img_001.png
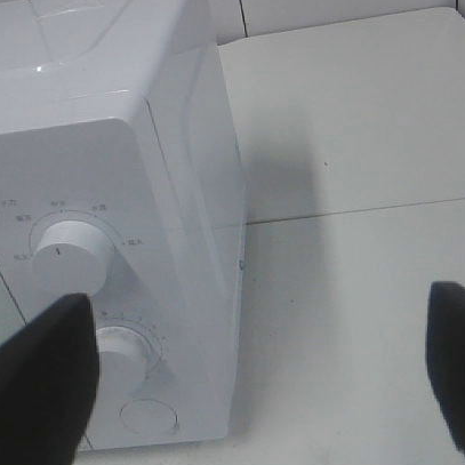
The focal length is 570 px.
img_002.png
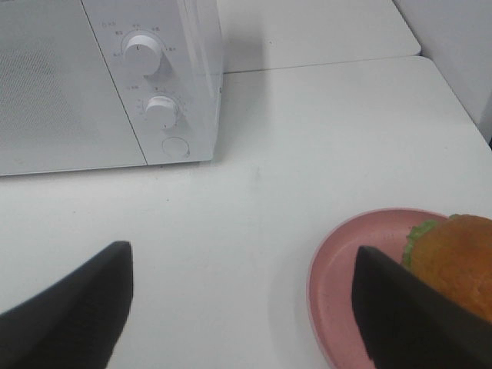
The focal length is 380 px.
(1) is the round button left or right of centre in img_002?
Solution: left
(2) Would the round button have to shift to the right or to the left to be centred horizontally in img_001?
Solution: right
